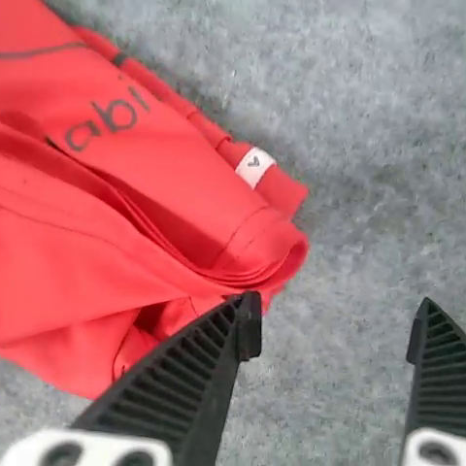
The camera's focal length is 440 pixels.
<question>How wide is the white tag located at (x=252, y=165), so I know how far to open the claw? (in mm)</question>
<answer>About 14 mm.</answer>
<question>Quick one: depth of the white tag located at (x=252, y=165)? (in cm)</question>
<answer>About 17.5 cm.</answer>
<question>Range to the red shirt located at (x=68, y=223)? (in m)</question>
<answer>About 0.155 m.</answer>
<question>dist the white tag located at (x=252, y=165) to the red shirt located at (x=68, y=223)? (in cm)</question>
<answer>About 7.1 cm.</answer>
